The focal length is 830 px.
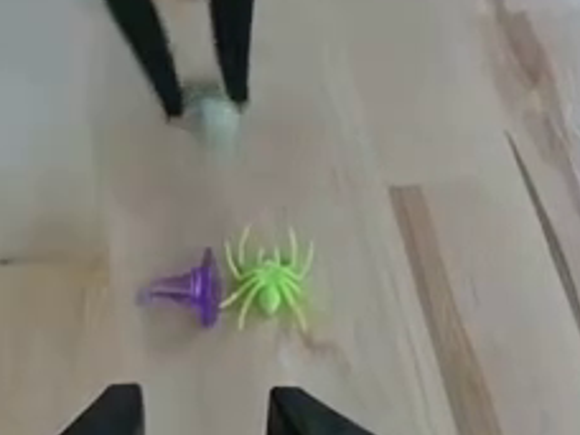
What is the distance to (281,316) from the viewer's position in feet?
0.78

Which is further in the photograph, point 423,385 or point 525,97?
point 525,97

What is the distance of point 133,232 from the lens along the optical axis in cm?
24.2

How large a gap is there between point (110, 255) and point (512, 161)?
130 millimetres

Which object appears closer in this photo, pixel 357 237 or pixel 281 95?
pixel 357 237

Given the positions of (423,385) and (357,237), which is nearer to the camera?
(423,385)

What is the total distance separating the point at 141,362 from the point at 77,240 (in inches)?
1.68

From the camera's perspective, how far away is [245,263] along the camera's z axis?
0.24 metres

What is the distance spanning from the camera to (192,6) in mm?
290

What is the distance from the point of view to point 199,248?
0.799ft

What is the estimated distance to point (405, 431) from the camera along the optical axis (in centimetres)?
22.6

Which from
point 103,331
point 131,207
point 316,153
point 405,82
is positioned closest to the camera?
point 103,331

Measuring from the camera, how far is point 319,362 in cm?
23.2

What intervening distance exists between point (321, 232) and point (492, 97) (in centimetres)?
7.9

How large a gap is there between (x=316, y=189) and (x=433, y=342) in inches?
2.27

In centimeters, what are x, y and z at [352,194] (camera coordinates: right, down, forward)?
(1.8, -0.6, 26.1)

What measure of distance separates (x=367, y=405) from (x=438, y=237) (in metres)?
0.06

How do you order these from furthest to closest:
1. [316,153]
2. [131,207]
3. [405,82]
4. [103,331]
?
[405,82], [316,153], [131,207], [103,331]

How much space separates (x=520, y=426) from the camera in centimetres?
23.3

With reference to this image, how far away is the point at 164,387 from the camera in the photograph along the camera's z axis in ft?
0.72

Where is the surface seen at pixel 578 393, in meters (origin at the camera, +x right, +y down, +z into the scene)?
(0.078, 0.049, 0.241)

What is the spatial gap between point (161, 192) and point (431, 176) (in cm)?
8.4

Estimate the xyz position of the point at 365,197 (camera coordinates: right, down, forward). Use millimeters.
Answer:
(22, -6, 262)
